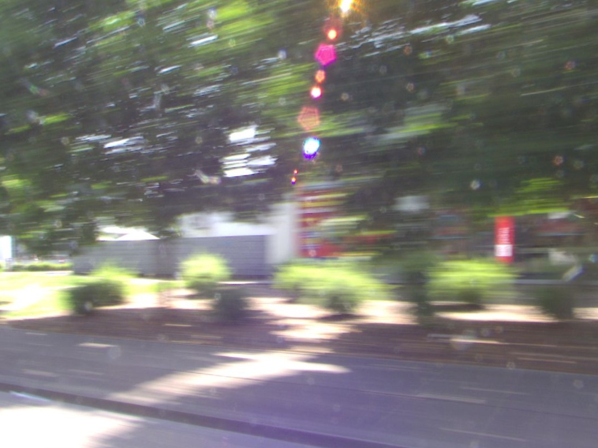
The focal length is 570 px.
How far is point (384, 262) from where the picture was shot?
10624 millimetres

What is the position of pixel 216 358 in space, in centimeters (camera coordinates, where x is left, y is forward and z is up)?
(119, 792, -186)

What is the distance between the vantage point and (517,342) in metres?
8.36

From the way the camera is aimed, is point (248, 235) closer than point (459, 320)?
No

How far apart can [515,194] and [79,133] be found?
6.97m

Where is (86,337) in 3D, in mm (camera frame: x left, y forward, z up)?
(3986, 10267, -2029)

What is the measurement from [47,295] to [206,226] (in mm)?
8307

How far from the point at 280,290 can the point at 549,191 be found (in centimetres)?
784

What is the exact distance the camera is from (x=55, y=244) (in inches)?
493

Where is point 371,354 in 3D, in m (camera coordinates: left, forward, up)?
(-1.03, 8.09, -1.81)

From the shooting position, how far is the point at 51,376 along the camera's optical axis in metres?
7.03

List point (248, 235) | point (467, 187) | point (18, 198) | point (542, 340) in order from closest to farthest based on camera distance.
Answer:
point (467, 187)
point (542, 340)
point (18, 198)
point (248, 235)

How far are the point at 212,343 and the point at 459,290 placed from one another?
5.58 m

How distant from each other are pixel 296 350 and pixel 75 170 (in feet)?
16.3

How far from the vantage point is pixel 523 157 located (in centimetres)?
544

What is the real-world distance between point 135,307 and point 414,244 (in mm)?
7578

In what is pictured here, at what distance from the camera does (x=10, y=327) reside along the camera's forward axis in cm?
1154

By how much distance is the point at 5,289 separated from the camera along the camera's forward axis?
19974 millimetres

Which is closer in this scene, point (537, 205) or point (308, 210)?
point (537, 205)

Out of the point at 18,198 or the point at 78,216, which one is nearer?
the point at 78,216

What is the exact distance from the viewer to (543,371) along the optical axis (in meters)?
6.87

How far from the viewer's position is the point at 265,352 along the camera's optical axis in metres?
8.46

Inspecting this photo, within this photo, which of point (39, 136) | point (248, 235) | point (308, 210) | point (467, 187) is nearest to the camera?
point (467, 187)
